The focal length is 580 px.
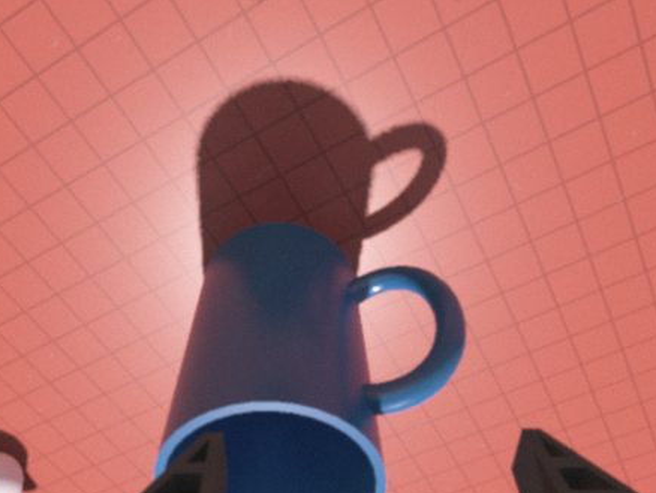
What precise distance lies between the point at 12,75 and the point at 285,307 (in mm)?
134

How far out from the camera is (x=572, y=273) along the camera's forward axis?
26.3 centimetres

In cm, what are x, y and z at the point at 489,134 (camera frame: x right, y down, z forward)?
(6.2, -4.3, 23.0)

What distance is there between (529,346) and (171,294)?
17.2 centimetres

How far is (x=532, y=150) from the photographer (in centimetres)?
23.4

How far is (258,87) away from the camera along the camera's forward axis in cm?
21.6

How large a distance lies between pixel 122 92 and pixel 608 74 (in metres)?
0.181

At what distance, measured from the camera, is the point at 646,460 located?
0.325 metres

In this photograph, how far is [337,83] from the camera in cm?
21.7

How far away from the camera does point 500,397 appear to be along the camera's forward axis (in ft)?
0.978

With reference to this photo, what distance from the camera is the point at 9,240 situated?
0.242 m

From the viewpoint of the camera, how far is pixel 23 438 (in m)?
0.299

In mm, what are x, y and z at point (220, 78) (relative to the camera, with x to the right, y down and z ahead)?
(-40, -62, 214)
